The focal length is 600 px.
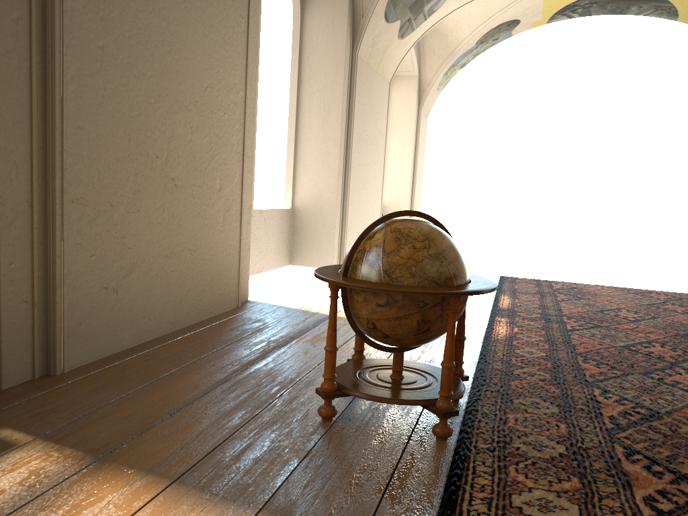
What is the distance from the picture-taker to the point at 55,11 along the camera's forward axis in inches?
168

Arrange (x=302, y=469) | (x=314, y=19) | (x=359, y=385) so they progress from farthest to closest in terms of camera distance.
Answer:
(x=314, y=19), (x=359, y=385), (x=302, y=469)

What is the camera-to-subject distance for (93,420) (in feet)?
12.5

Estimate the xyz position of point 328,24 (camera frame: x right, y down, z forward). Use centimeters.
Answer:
(-28, -463, 1123)

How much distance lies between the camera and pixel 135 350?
17.7ft

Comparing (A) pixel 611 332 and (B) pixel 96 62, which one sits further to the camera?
(A) pixel 611 332

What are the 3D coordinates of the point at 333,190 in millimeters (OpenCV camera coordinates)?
(-202, -1542, 11560)

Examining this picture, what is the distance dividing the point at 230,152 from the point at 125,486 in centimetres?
468

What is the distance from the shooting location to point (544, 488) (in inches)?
127

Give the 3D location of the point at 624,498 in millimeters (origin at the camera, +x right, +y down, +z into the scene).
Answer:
(1484, 1207, 3151)

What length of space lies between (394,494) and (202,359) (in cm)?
265

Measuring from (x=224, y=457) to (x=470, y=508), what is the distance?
139 cm

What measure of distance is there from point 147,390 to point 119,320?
1.14 meters

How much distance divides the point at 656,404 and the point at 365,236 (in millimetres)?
2739

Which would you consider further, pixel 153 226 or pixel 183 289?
pixel 183 289

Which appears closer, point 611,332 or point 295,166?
point 611,332

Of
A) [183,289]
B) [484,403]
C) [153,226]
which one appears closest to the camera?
[484,403]

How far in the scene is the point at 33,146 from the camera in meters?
4.28

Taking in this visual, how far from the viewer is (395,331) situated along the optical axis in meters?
3.90

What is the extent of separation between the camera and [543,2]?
17.0m

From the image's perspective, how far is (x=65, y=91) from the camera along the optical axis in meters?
4.40

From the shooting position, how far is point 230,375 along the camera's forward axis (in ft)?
16.0

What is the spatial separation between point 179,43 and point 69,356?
312 centimetres
